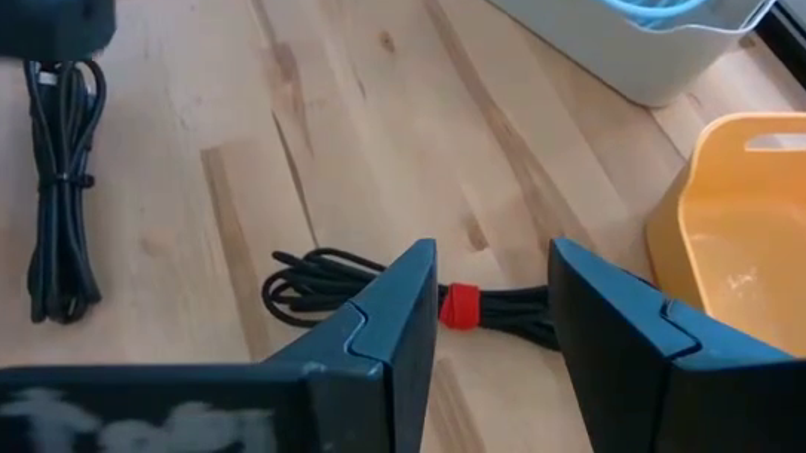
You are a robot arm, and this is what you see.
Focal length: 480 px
the yellow plastic bin seen at (791, 225) lateral position vs fingertips: 194 millimeters to the right
